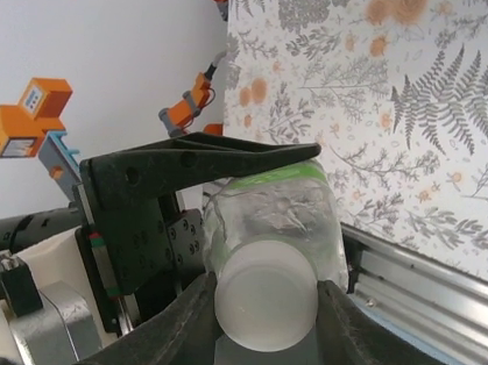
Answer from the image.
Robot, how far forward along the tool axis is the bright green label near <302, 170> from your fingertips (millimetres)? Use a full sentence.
Only counting the approach direction, the bright green label near <302, 170> is forward of the fingertip plane by 83 mm.
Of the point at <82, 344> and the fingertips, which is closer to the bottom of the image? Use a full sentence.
The point at <82, 344> is closer to the bottom edge than the fingertips.
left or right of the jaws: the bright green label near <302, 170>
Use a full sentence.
In this image, the bright green label near <302, 170> sits on the gripper's right.
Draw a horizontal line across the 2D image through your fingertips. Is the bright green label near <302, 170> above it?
Yes.
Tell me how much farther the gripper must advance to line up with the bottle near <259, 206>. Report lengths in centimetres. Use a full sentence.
The remaining forward travel before the fingers are even with the bottle near <259, 206> is 4.4 cm.
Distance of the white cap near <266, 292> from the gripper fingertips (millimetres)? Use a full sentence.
Right now, the white cap near <266, 292> is 14 mm from the gripper tips.
